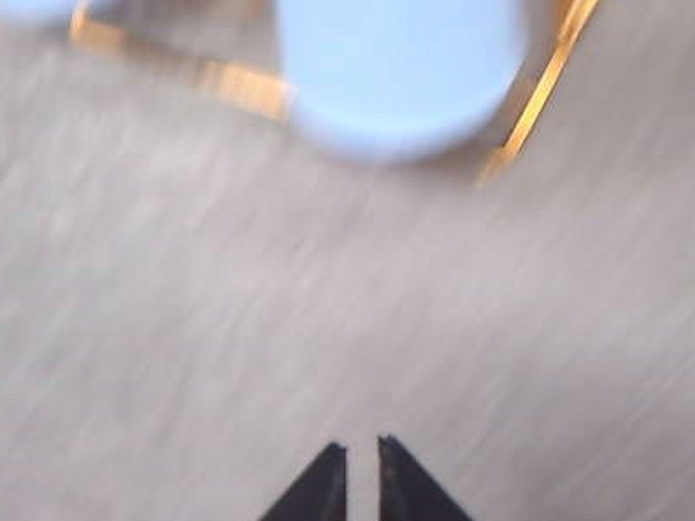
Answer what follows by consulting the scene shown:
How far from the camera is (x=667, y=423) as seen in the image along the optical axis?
0.25 meters

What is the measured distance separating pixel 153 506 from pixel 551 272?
6.26 inches

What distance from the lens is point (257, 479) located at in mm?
257

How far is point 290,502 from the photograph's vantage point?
102 millimetres

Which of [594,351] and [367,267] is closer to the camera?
[594,351]

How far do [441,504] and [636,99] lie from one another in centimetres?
27.0

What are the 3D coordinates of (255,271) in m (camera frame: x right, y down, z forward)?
(-0.035, 0.004, 0.306)

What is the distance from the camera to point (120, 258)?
31.8cm

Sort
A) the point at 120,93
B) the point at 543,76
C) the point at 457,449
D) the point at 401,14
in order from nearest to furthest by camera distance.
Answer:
the point at 401,14
the point at 457,449
the point at 543,76
the point at 120,93

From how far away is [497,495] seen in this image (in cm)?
24.4

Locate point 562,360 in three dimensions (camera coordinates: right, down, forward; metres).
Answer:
(0.073, 0.034, 0.266)

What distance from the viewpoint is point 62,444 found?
27.5 cm

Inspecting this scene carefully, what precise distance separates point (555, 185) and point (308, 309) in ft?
0.35

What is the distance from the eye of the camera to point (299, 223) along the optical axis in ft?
1.04

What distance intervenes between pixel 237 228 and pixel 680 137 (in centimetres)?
17.9

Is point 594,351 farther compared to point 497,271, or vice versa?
point 497,271

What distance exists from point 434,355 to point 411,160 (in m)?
0.09

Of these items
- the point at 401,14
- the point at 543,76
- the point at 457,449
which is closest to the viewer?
the point at 401,14

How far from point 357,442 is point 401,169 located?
119mm

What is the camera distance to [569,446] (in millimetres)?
249

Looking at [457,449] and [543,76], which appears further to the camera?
[543,76]

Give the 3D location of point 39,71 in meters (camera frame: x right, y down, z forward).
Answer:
(-0.150, -0.092, 0.393)

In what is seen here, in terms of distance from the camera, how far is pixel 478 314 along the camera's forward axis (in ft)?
0.92
